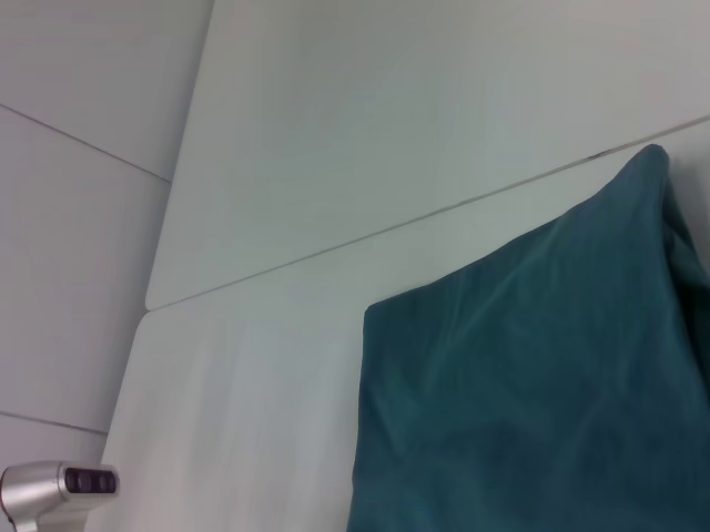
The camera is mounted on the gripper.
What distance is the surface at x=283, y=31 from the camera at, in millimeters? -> 904 mm.
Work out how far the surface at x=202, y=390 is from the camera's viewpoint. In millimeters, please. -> 740 mm.
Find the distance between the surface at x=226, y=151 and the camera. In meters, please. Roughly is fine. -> 0.91 m.
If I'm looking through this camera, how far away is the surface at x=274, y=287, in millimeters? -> 699 mm.
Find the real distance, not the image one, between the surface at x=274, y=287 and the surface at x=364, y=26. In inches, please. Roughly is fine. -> 12 in.
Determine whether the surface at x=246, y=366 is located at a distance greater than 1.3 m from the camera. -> No.
